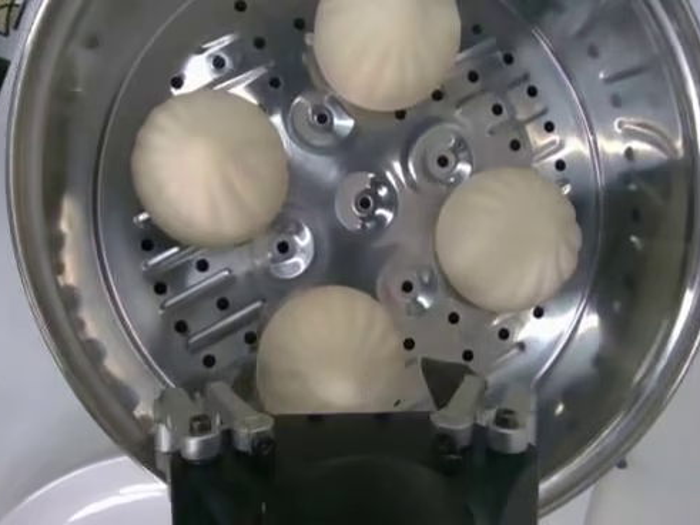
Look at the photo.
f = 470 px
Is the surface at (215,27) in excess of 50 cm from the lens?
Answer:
no
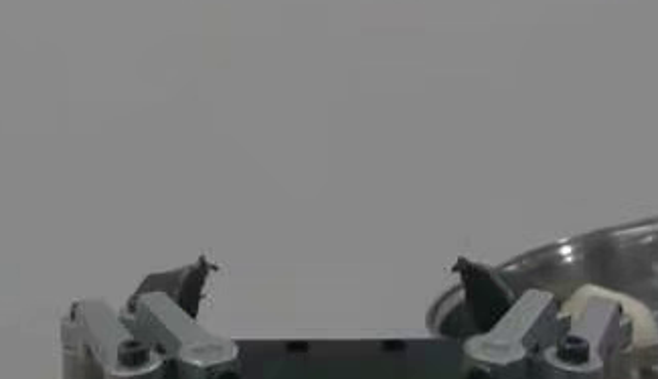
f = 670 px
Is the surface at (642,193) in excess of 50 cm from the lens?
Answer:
yes
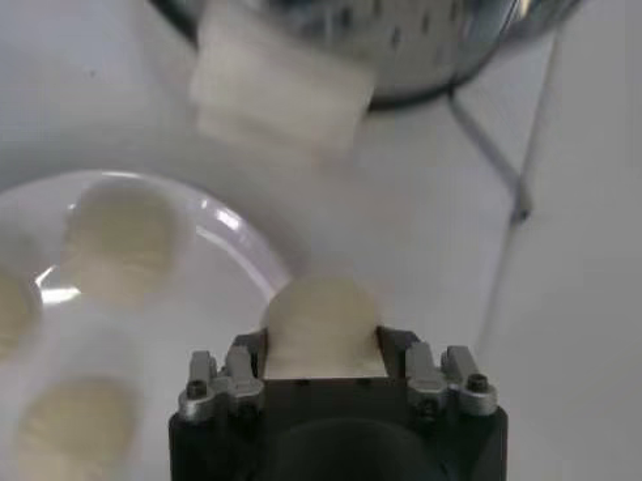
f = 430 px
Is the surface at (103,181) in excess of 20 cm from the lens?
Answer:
yes
